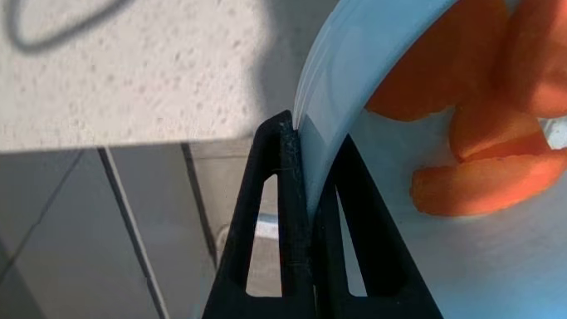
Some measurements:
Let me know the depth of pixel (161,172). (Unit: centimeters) approx. 109.2 centimeters
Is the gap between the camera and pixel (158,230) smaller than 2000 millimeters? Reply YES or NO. YES
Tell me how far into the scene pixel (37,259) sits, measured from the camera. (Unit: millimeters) approx. 638 millimeters
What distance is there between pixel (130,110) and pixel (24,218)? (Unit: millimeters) approx. 382 millimeters
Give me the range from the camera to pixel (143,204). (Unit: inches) approx. 38.5 inches
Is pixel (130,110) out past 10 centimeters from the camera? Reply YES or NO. YES
